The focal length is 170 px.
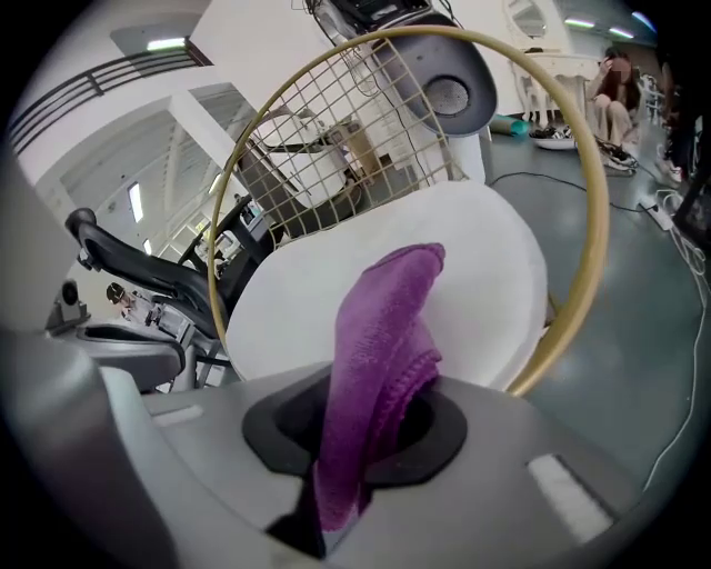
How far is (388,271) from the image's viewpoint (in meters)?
0.088

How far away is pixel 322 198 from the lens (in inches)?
47.61

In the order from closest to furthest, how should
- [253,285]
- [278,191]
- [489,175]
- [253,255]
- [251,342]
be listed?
[251,342] < [253,285] < [253,255] < [489,175] < [278,191]

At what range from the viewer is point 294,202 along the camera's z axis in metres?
1.211

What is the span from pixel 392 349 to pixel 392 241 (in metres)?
0.147

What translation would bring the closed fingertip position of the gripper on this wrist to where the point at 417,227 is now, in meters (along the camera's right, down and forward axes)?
(0.072, -0.112, 0.070)

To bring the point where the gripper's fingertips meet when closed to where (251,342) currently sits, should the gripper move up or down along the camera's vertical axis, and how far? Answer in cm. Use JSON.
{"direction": "down", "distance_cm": 3.6}

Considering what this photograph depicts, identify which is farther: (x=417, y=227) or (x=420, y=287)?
(x=417, y=227)

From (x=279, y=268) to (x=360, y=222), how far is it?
169mm

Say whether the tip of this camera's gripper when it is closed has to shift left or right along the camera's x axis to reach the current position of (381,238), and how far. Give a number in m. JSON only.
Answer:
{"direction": "right", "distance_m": 0.036}

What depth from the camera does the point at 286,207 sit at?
124.9cm

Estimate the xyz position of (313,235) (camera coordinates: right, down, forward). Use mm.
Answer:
(-91, -92, 328)

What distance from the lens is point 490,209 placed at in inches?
4.65

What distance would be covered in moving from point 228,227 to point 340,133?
140.9 centimetres

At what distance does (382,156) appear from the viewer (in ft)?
6.053

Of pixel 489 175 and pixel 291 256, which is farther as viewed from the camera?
pixel 489 175

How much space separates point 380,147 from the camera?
1.763 meters

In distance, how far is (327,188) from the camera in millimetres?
1175

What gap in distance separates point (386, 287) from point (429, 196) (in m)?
0.172

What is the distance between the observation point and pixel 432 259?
84 mm

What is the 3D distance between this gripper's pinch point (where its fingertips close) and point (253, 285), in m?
0.266

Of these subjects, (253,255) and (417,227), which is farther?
(253,255)

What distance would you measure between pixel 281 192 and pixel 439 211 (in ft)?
4.455

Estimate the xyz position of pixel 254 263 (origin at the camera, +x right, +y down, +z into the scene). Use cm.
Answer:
(-40.7, -6.4, 59.6)

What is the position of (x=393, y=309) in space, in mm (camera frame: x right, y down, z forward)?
(15, 12, 68)

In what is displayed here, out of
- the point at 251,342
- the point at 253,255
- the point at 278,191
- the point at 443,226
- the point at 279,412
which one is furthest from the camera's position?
the point at 278,191
